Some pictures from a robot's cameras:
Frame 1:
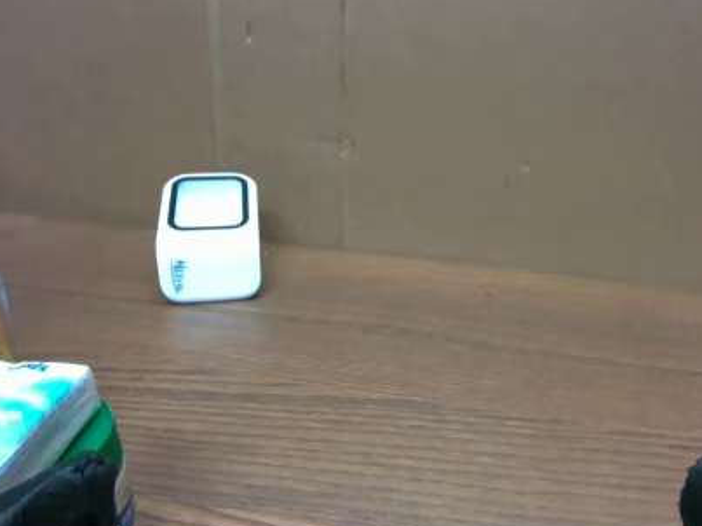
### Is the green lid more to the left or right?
left

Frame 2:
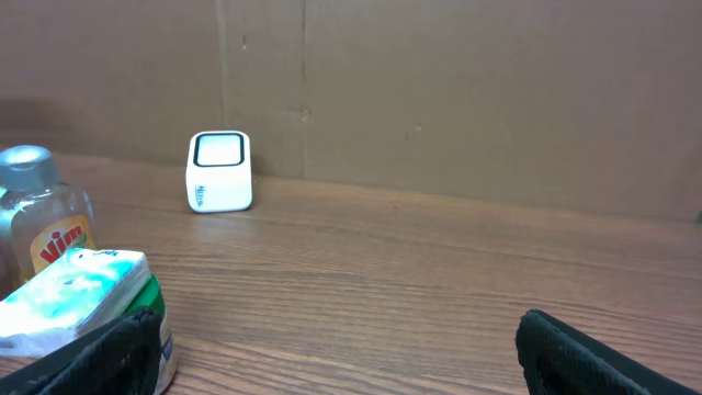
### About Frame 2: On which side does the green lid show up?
left

